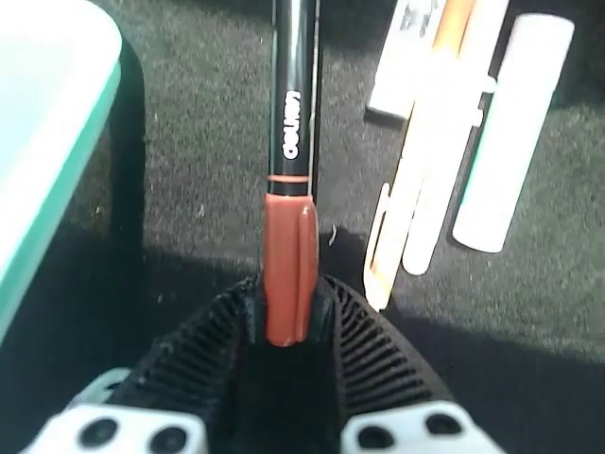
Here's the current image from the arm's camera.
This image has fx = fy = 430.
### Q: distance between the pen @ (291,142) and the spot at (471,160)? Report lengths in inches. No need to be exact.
3 in

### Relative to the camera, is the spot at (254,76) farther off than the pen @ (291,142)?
yes

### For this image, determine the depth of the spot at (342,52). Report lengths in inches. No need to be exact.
6 in

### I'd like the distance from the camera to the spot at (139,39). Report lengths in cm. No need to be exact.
16 cm

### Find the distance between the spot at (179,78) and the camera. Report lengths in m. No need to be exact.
0.16 m

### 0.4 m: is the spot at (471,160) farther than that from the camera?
no

